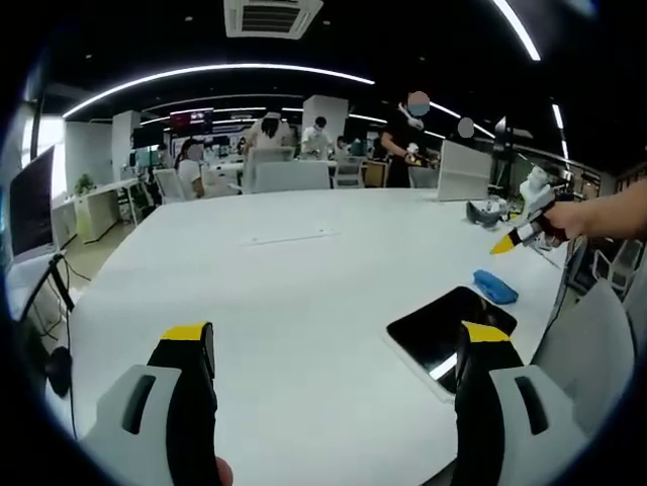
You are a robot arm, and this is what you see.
Prompt: Estimate the distance from the camera to pixel (353, 171).
a. 1612mm
b. 3187mm
Response: b. 3187mm

Prompt: What is the true 3D distance from pixel (329, 330) to pixel (442, 267)?
a. 192mm
b. 335mm
c. 109mm
Response: b. 335mm

Prompt: Looking at this photo, would you say pixel (329, 330) is nearer to the camera than pixel (413, 285)?
a. Yes
b. No
Response: a. Yes

Prompt: Which is nearer in depth, pixel (442, 267) or pixel (248, 378)?
a. pixel (248, 378)
b. pixel (442, 267)
Response: a. pixel (248, 378)

Prompt: Can you tell me which is farther away, pixel (200, 289) or pixel (354, 86)?
a. pixel (200, 289)
b. pixel (354, 86)
Response: b. pixel (354, 86)

